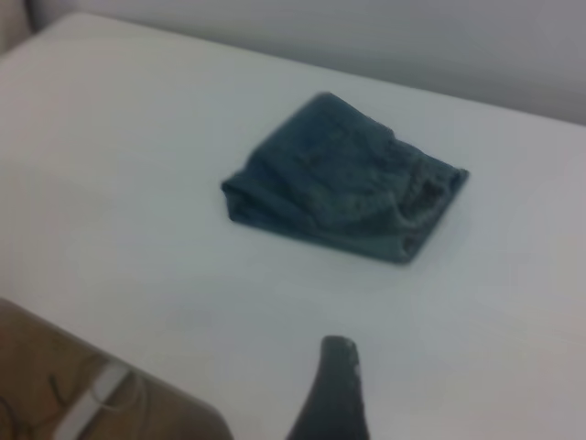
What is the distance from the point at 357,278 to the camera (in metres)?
0.620

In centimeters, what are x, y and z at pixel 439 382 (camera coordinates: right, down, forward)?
(14.5, 15.1, 53.6)

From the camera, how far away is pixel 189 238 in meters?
0.682

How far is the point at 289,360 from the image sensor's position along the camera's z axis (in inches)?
22.17

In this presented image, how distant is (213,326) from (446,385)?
243mm

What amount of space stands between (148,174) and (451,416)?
49.1cm

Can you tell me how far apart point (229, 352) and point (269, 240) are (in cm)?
15.0

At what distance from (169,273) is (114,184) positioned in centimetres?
18.6

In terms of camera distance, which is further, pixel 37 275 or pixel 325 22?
pixel 325 22

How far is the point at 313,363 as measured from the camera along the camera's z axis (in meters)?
0.559

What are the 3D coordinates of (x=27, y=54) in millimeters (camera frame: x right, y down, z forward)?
(-470, -307, 1012)

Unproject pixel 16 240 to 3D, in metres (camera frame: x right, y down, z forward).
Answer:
(-0.343, 0.020, 0.711)

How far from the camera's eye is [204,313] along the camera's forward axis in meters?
0.609

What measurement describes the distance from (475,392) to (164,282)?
1.150 feet

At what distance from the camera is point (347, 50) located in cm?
93.4

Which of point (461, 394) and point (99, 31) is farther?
point (99, 31)

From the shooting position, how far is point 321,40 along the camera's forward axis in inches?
37.11

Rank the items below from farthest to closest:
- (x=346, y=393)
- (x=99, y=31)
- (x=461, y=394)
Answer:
(x=99, y=31) > (x=461, y=394) > (x=346, y=393)

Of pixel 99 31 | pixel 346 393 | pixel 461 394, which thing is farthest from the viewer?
pixel 99 31

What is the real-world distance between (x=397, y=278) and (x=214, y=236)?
0.225 m

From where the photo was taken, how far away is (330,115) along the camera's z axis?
2.338ft

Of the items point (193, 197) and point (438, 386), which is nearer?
point (438, 386)

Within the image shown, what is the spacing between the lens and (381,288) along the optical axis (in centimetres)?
60.9
